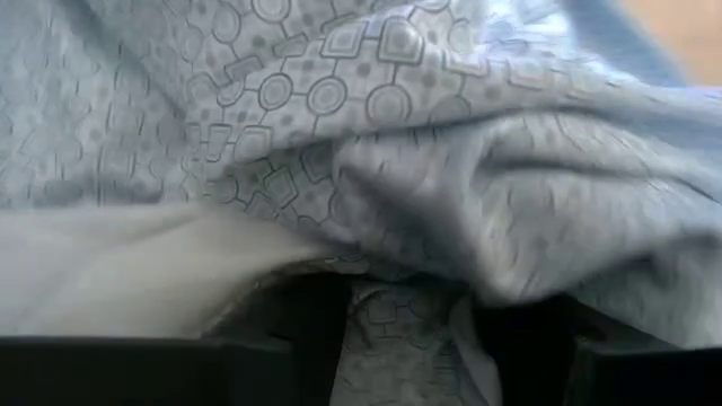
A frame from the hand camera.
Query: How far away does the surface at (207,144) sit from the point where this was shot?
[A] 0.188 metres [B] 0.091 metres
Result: B
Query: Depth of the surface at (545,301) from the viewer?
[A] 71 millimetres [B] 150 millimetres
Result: A
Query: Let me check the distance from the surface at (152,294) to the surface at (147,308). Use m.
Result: 0.003 metres
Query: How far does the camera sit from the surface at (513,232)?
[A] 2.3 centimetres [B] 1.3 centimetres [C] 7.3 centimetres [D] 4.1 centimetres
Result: C
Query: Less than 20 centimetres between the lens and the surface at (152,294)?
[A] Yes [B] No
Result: A
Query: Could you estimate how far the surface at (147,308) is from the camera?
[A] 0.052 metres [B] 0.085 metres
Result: B
